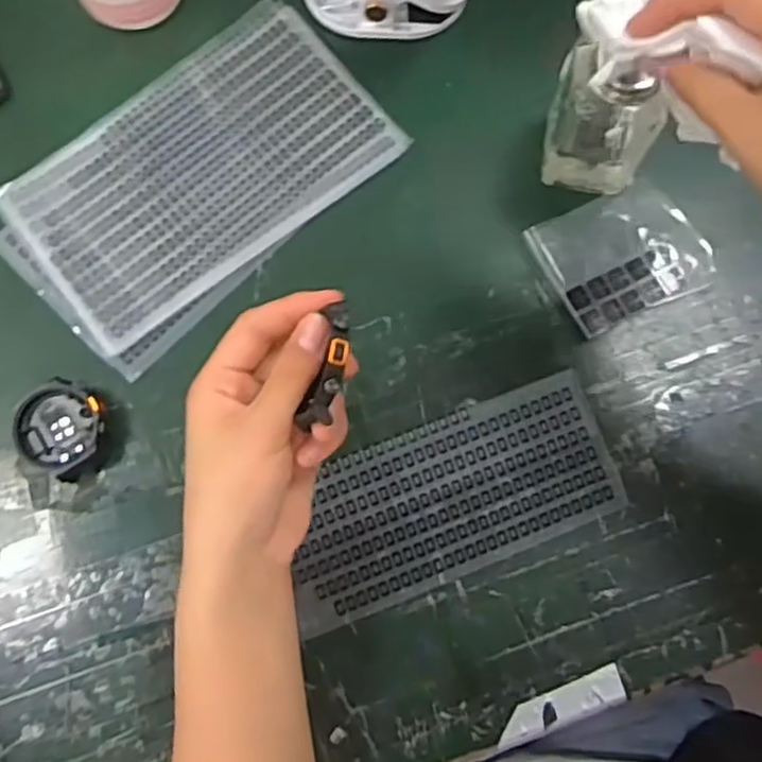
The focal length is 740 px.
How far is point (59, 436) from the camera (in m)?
0.413
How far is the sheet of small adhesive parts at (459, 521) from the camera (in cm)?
41.6
